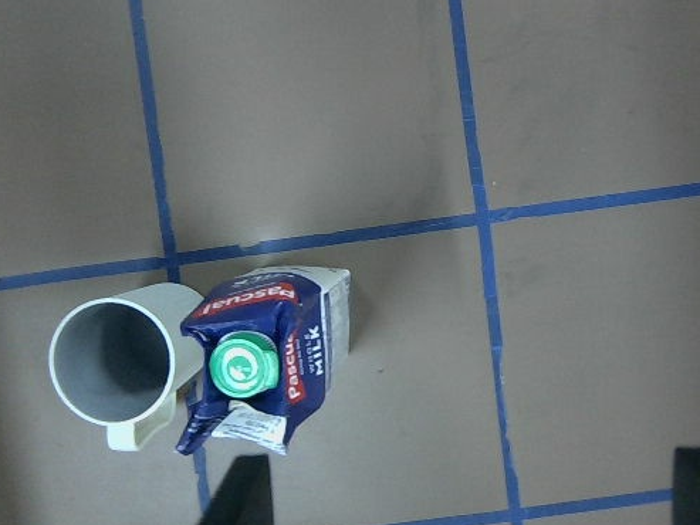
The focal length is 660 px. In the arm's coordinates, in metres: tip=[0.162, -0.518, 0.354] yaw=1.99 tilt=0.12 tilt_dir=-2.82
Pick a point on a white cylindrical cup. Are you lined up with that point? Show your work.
White cylindrical cup: pixel (121, 355)
Going straight down, the gripper lands at: (431, 304)
Error right in the picture ≈ -0.231 m
Error up in the picture ≈ -0.030 m
Picture right, in the arm's axes = (cos(yaw), sin(yaw)) = (cos(1.99), sin(1.99)) = (-0.407, 0.913)
Picture up, in the arm's axes = (-sin(yaw), cos(yaw)) = (-0.913, -0.407)
Move = error right × picture right + error up × picture up = -0.231 × (-0.407, 0.913) + (-0.030) × (-0.913, -0.407) = (0.121, -0.199) m
Goal = tip + move = (0.162, -0.518) + (0.121, -0.199) = (0.283, -0.717) m
Length of the move = √(0.121² + (-0.199)²) = 0.233 m
Lined up (within 0.02 m)? 0.233 ≥ 0.02, so no
